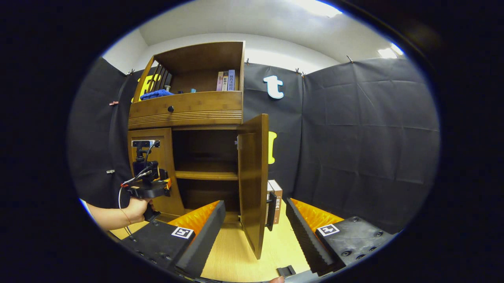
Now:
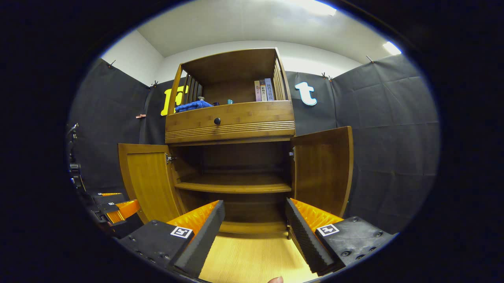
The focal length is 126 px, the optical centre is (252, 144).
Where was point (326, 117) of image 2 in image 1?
[292, 111]
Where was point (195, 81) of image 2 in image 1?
[165, 70]
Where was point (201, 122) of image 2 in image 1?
[158, 109]
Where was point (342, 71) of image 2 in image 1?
[318, 68]
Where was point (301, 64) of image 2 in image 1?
[277, 59]
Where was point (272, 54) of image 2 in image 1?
[239, 47]
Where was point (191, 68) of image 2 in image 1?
[163, 58]
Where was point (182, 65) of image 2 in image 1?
[154, 56]
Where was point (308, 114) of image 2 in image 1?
[273, 107]
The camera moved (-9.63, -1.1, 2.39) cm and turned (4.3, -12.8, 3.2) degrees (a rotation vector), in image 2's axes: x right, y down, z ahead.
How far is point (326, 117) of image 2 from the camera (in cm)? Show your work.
Match in image 1: (292, 111)
Lens distortion: too large to triangulate
Depth by eye ≈ 99.1 cm
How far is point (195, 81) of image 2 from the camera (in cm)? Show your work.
Match in image 1: (165, 70)
Lens distortion: too large to triangulate
Depth by eye ≈ 71.1 cm
